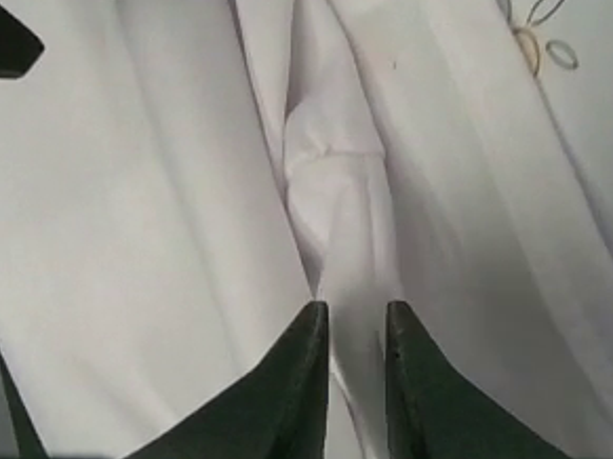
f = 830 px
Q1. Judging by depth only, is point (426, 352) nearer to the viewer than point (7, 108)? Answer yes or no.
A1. yes

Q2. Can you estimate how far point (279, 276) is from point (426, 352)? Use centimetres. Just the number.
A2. 8.1

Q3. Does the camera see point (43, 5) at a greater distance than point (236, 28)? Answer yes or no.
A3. yes

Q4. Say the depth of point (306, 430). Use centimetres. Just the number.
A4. 9.9

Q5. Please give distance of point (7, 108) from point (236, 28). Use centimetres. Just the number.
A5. 10.1

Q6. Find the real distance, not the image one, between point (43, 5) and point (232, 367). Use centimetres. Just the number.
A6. 11.8

